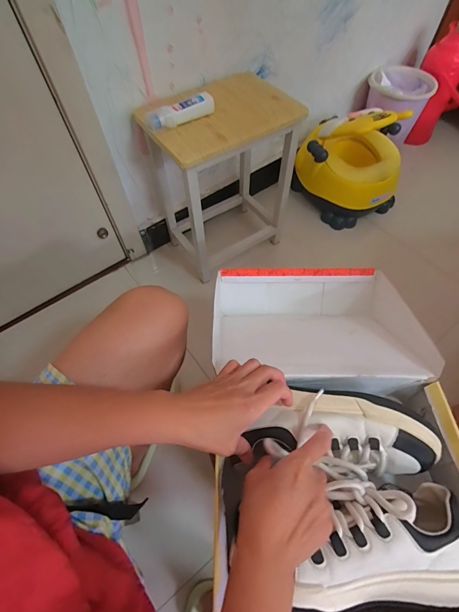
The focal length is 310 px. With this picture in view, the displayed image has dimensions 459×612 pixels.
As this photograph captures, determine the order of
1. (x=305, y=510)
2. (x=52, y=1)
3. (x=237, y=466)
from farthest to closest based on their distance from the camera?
(x=52, y=1) > (x=237, y=466) > (x=305, y=510)

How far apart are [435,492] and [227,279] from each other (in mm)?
422

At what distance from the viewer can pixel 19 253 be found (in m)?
0.791

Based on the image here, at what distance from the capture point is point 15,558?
0.221 m

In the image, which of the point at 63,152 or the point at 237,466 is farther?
the point at 63,152

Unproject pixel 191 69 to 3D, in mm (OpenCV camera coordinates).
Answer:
(-88, -556, 738)

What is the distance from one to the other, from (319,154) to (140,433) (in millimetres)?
1000

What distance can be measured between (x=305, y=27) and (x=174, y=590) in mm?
1389

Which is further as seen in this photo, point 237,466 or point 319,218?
point 319,218

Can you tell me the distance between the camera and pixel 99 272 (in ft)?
3.387

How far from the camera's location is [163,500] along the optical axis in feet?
2.376

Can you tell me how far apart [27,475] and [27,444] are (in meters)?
0.059

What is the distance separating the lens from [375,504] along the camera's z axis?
0.315m

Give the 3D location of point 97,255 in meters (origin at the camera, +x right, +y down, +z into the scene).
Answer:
(-0.411, -0.156, 0.975)

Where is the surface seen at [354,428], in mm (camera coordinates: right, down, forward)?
(146, 142, 365)

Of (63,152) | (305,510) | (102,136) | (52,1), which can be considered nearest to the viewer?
(305,510)

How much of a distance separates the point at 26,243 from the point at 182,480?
692 mm

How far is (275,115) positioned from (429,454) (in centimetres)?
66.9

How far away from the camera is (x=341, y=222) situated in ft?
3.659

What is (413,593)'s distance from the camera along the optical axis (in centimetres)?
30.3

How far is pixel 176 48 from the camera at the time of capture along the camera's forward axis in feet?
2.238

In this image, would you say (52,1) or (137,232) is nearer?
(52,1)

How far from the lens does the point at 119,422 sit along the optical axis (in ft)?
0.937
